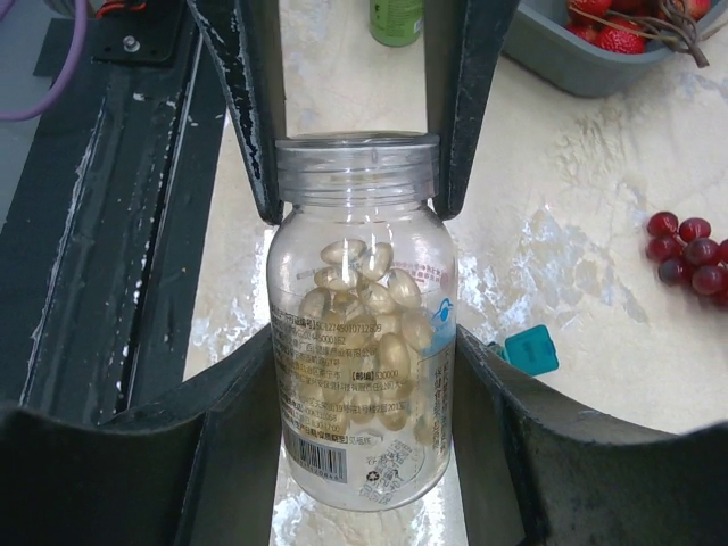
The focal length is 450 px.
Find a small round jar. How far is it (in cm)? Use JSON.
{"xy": [362, 258], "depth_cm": 9.9}
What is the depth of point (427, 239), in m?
0.10
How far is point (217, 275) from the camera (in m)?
0.34
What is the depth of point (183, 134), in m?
0.38
